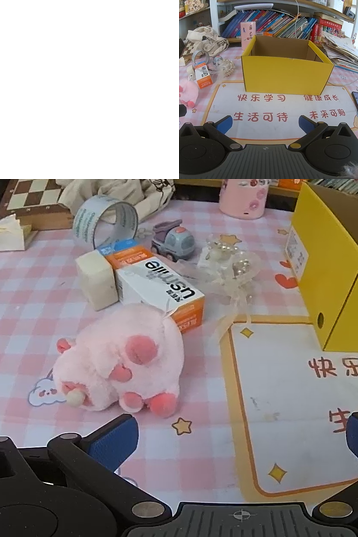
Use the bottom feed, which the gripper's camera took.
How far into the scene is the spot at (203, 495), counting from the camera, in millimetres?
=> 222 millimetres.
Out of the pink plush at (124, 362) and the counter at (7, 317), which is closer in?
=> The pink plush.
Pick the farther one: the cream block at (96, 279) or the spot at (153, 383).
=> The cream block at (96, 279).
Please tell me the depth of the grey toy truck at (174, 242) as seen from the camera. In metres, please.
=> 0.401 metres.
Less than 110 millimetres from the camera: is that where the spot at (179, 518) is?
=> Yep.
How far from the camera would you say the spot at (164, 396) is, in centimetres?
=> 25.4 centimetres.
